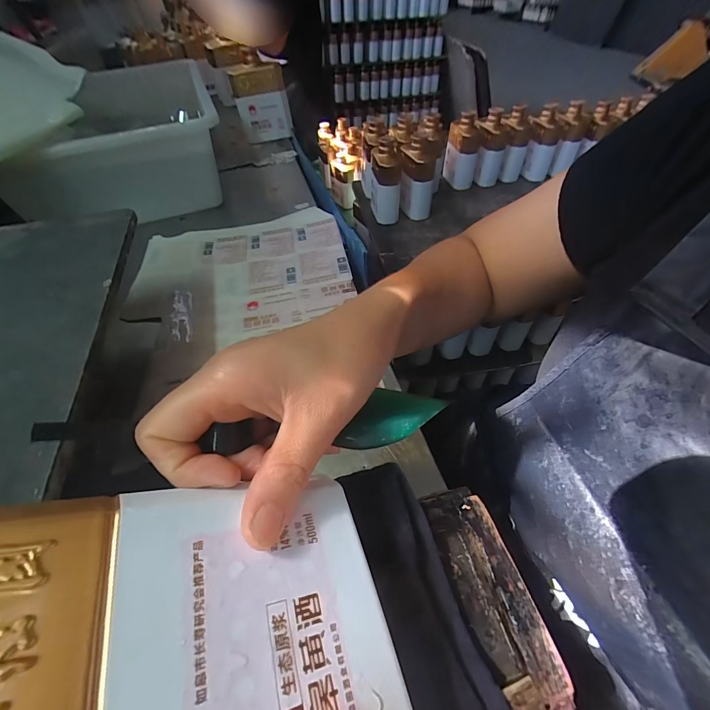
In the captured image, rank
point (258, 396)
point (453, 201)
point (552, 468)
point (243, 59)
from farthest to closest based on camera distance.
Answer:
1. point (453, 201)
2. point (243, 59)
3. point (552, 468)
4. point (258, 396)

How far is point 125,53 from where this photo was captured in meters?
0.88

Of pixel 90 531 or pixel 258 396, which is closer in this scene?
pixel 90 531

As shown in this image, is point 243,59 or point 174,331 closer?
point 174,331

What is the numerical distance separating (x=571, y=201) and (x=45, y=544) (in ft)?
1.08

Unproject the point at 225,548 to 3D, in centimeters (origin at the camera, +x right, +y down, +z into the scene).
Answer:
(-4.6, 6.9, 12.5)

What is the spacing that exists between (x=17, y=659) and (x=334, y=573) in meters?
0.09

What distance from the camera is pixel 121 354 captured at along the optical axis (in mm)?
416

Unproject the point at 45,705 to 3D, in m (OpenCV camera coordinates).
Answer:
(-0.074, 0.083, 0.084)

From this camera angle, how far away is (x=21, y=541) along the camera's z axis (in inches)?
3.94

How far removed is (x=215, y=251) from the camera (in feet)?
1.76

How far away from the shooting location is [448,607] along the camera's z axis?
17.9cm

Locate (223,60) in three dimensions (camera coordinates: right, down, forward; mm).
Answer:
(-333, -745, 890)

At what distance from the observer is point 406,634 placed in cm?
15.8

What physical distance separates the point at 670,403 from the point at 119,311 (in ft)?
1.79

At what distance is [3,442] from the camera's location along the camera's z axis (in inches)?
8.34

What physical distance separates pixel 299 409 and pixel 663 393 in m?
0.18

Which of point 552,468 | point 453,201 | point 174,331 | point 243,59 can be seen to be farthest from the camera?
point 453,201

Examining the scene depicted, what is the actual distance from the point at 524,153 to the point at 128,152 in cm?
89.7

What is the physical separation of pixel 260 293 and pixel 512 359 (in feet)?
1.90

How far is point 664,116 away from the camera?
0.717 ft

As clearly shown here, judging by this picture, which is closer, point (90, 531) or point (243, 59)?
point (90, 531)

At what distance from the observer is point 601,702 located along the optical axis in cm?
23.2
